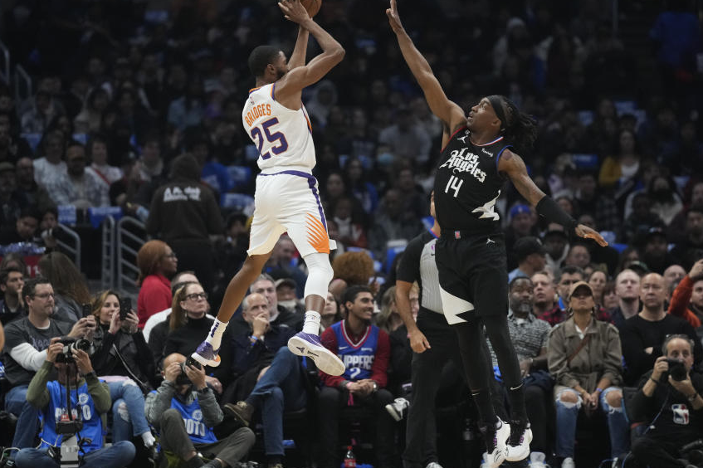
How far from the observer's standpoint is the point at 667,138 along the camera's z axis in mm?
35791

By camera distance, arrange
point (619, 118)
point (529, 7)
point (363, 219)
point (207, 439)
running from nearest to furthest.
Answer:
point (207, 439) < point (363, 219) < point (619, 118) < point (529, 7)

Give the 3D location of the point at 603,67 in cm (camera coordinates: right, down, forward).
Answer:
(422, -278, 3907)

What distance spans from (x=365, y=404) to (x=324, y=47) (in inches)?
202

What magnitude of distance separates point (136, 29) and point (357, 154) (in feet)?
21.8

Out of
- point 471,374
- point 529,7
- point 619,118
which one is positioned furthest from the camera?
point 529,7

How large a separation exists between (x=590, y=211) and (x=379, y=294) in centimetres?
757

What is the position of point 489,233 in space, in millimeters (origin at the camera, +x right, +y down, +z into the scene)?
(932, -3, 15809)

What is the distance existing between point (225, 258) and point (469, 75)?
1479 centimetres

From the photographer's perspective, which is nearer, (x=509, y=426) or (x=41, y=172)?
(x=509, y=426)

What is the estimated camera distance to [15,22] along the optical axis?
38.8 metres

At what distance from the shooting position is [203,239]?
2519 centimetres

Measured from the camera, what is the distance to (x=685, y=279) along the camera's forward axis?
68.2 feet

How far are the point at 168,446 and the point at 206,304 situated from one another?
2380 millimetres

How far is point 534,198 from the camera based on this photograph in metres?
15.1

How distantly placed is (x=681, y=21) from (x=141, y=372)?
23.0 metres

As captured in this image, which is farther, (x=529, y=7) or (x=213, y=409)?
(x=529, y=7)

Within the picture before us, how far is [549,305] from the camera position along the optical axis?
22.0m

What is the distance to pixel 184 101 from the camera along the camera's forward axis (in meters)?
35.6

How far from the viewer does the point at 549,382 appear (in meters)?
20.2

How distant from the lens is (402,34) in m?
16.3

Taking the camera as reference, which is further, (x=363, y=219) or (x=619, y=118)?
(x=619, y=118)

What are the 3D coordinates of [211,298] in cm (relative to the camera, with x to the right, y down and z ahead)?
(-143, 66, 2387)
